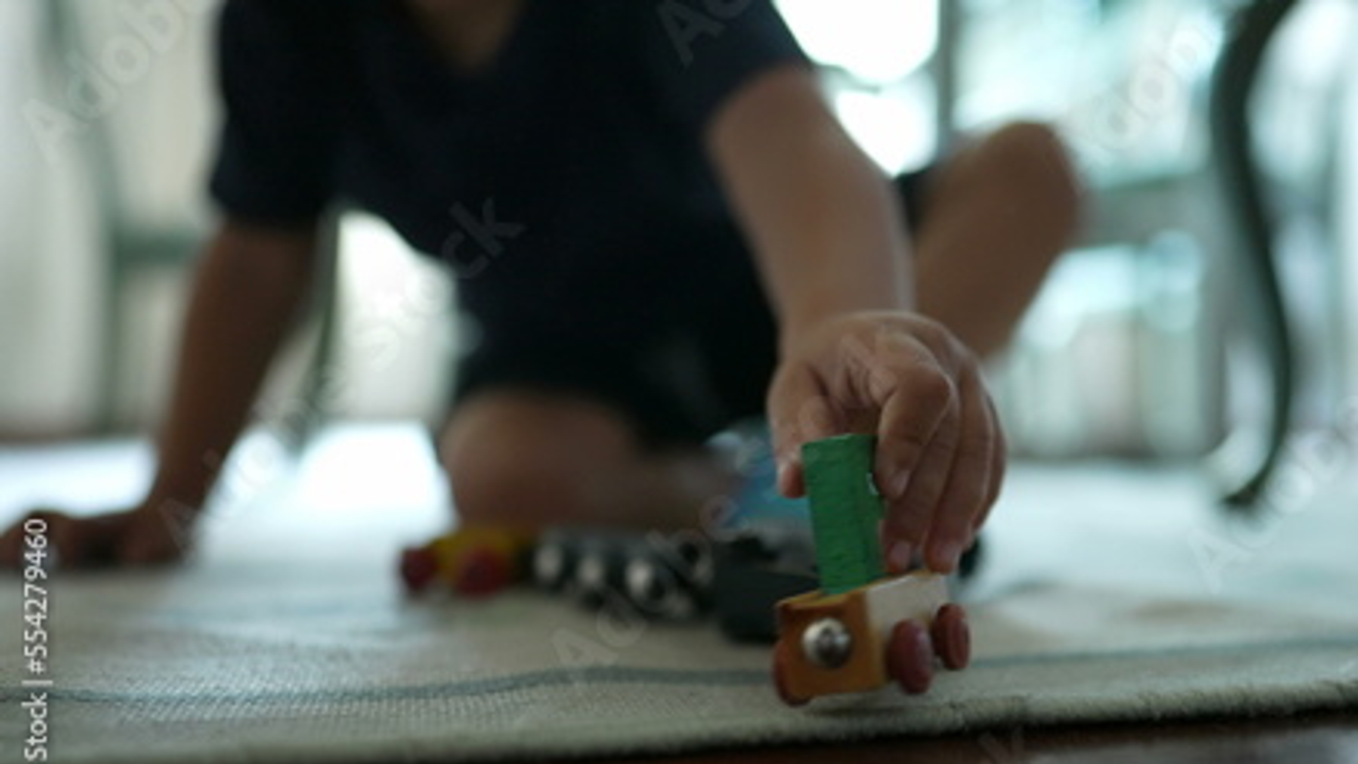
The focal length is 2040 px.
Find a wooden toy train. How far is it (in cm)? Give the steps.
Location: (861, 595)
Edge pixels: (836, 437), (873, 688)
Size in pixels = √((873 - 836)² + (688 - 437)²) = 254 px
Physical size ≈ 6.4 cm
Depth = focal length × physical size / size in pixels = 2040 × 6.4 / 254 = 51.4 cm
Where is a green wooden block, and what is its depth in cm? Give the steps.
Location: (846, 511)
Edge pixels: (836, 437), (852, 589)
Size in pixels = √((852 - 836)² + (589 - 437)²) = 153 px
Physical size ≈ 3.9 cm
Depth = focal length × physical size / size in pixels = 2040 × 3.9 / 153 = 52.0 cm
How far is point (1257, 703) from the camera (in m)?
0.543
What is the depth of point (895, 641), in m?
0.511
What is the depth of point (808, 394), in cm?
55.5
